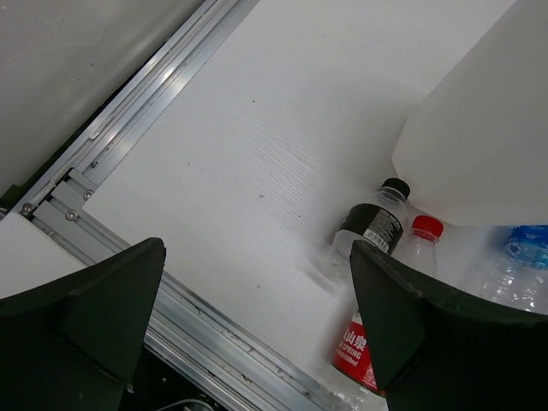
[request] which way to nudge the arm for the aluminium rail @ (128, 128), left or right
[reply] left
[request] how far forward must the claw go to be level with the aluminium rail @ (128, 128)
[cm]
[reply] 25.1
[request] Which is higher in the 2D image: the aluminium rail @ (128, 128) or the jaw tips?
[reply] the aluminium rail @ (128, 128)
